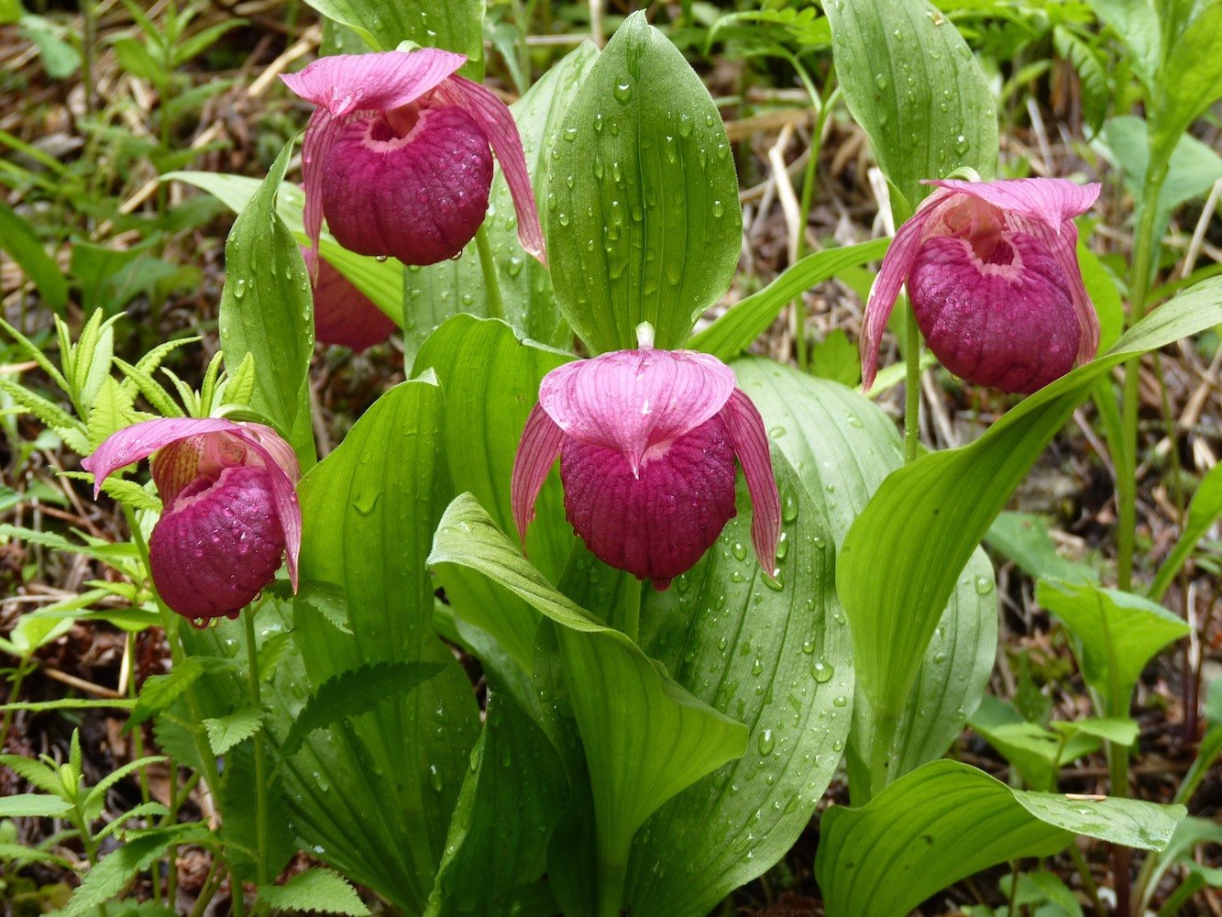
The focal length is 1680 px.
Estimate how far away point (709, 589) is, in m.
0.403
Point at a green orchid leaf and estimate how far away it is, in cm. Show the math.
Position in the image: (844, 490)
Opposite edges: (789, 369), (954, 739)
Span in the image = √((954 − 789)² + (739 − 369)²) = 405 px
True span ≈ 10.9 cm
Distance from the camera = focal length × true span ÷ span in the image = 1680 × 10.9 ÷ 405 = 45.2 cm
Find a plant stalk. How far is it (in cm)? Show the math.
Position in the image: (257, 754)
Opposite edges: (249, 609), (264, 883)
Span in the image = √((264 − 249)² + (883 − 609)²) = 274 px
True span ≈ 6.4 cm
Distance from the camera = focal length × true span ÷ span in the image = 1680 × 6.4 ÷ 274 = 39.2 cm
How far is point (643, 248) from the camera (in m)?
0.385
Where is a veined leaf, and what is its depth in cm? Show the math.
Position in the image: (604, 692)
Opposite edges: (457, 498), (681, 788)
Span in the image = √((681 − 457)² + (788 − 498)²) = 366 px
True span ≈ 8.1 cm
Distance from the camera = focal length × true span ÷ span in the image = 1680 × 8.1 ÷ 366 = 37.2 cm
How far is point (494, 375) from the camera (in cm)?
40.3
